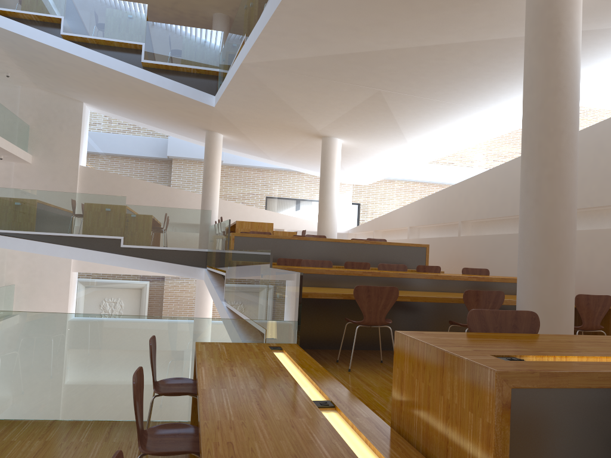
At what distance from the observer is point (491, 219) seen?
8377 mm

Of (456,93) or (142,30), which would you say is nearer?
(456,93)

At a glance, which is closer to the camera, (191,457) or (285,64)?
(191,457)

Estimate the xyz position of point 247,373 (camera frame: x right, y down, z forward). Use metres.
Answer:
(-0.32, 0.81, 2.96)

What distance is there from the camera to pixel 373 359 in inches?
189

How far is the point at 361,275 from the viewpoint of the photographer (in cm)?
533

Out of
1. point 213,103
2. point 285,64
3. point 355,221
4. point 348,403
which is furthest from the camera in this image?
point 355,221

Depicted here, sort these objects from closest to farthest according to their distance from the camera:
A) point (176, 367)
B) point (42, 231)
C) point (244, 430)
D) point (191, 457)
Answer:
point (244, 430), point (191, 457), point (176, 367), point (42, 231)

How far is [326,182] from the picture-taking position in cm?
1115

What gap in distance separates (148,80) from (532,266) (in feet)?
27.4

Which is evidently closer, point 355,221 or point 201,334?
point 201,334

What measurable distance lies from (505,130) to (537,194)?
439 centimetres

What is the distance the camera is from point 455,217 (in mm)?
9303

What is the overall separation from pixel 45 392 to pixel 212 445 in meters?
2.54

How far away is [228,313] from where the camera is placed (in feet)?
23.7

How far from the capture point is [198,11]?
13246 mm

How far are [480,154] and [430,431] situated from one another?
25.2ft

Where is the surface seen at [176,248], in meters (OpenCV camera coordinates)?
(-2.48, 0.38, 10.19)

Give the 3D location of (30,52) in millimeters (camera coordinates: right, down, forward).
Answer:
(-5557, -3578, 10702)

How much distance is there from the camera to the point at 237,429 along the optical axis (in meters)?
2.02

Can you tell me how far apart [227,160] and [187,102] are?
447 centimetres

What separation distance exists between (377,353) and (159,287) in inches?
420

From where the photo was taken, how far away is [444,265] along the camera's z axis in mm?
9606
